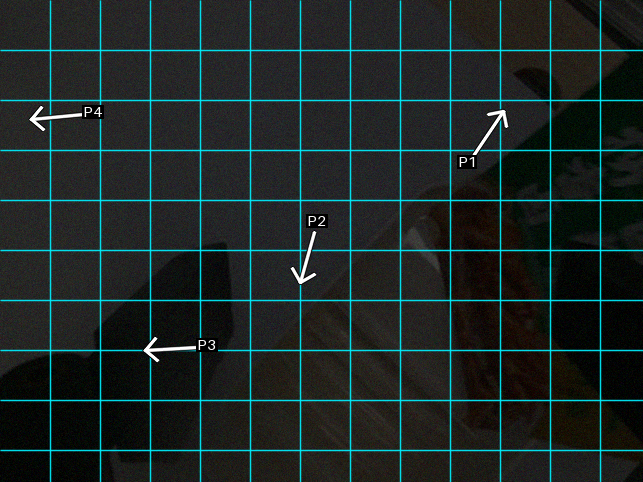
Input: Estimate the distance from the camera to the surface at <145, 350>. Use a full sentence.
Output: The estimated depth of the surface at <145, 350> from the camera is 6.7 cm.
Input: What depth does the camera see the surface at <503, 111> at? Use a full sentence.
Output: From the look of it, the surface at <503, 111> is 34.0 cm from the camera.
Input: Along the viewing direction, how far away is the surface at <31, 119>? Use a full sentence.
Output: In this image, the depth of the surface at <31, 119> is roughly 38.0 cm.
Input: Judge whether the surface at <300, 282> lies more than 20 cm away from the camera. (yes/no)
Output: Yes
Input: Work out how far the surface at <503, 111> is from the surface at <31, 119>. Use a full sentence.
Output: The surface at <503, 111> and the surface at <31, 119> are 39.0 cm apart.
